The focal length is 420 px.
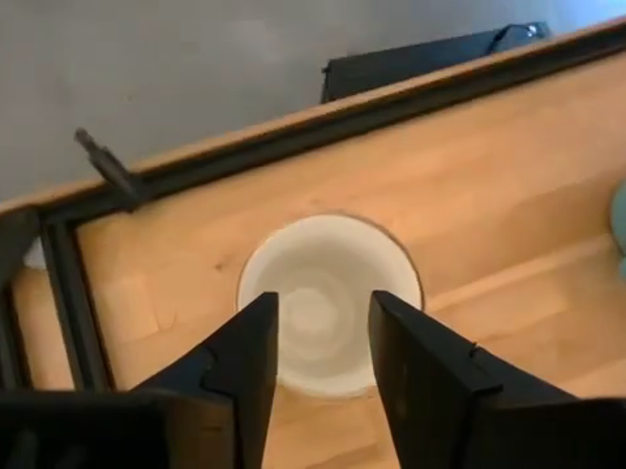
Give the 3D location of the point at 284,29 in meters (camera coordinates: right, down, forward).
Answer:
(-0.093, -0.665, 1.364)

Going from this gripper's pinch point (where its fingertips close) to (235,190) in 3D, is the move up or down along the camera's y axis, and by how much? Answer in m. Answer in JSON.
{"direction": "up", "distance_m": 0.056}

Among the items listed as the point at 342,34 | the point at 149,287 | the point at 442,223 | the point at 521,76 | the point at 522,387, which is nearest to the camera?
the point at 522,387

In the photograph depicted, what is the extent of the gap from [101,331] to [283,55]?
1.220 meters

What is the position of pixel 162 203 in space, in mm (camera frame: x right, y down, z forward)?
(-120, -24, 330)

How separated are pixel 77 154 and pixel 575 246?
1.244 meters

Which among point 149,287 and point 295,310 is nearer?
point 295,310

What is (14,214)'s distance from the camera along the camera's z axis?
292 millimetres

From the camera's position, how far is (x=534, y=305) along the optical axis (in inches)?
13.44

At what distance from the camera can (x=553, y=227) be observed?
14.17 inches

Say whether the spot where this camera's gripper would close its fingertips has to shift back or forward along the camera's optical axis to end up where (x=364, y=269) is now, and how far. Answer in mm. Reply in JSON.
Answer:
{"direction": "forward", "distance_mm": 103}

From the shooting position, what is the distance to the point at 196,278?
1.047 ft

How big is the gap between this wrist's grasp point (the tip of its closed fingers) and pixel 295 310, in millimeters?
99

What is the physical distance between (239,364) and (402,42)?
1.503 meters

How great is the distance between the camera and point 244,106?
1.273 m

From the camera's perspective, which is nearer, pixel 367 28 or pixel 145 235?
pixel 145 235

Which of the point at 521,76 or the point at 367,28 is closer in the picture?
the point at 521,76

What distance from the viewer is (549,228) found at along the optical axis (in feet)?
1.179

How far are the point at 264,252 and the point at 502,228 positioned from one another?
0.232m

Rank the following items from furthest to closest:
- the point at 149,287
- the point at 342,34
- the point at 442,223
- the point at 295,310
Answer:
1. the point at 342,34
2. the point at 442,223
3. the point at 149,287
4. the point at 295,310

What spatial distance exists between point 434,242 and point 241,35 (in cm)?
122.9

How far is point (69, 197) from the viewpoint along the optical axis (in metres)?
0.302

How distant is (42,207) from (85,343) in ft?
0.347

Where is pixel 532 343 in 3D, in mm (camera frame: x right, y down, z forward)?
(169, 84, 334)

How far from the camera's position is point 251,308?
92mm

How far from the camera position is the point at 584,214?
14.40 inches

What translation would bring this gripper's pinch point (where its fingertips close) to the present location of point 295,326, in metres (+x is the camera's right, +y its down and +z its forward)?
(-0.012, 0.024, 0.095)
